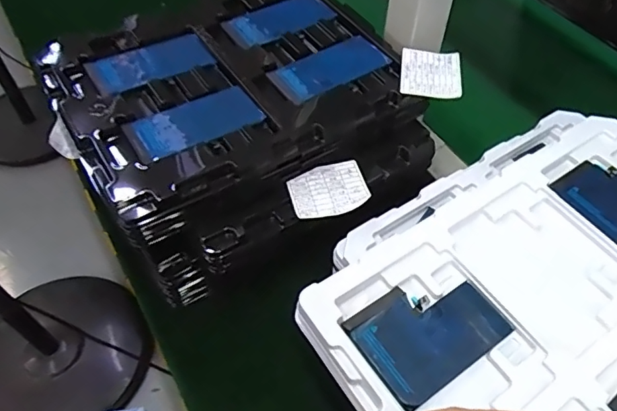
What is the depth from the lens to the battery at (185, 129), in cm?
38.8
